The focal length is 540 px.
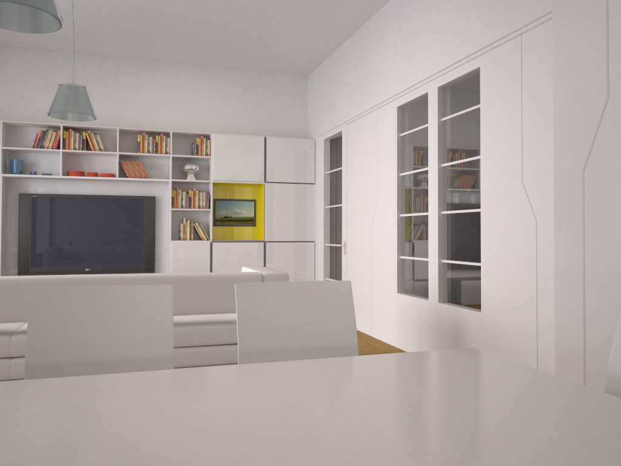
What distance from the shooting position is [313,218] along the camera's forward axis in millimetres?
7727

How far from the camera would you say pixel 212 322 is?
11.8 ft

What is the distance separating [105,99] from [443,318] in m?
5.36

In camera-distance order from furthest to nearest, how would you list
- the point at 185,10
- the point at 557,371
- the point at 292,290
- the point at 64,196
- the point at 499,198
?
the point at 64,196 > the point at 185,10 > the point at 499,198 > the point at 557,371 > the point at 292,290

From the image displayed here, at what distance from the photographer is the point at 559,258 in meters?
3.04

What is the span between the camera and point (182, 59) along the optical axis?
7393 mm

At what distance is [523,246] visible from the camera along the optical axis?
3.56 meters

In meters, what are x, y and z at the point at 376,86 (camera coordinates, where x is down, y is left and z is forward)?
(-1.46, -0.71, 5.80)

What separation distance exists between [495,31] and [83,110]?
3727mm

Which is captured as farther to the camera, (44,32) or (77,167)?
(77,167)

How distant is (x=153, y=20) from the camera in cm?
602

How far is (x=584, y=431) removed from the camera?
3.54 feet

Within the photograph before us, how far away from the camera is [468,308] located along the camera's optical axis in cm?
422

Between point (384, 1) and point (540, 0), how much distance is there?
2.37 m

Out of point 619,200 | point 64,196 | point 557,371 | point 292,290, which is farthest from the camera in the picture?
point 64,196

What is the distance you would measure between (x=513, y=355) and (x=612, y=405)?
2.55 meters

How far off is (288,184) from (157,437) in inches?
262

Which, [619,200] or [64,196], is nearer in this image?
[619,200]

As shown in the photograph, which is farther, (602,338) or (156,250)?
(156,250)

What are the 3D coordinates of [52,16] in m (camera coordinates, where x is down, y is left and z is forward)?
(-1.15, 1.44, 3.00)

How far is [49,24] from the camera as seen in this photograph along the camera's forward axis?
119 inches

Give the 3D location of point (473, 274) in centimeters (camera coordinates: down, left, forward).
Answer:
(41, -126, 416)

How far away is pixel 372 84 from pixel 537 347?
3.47 meters
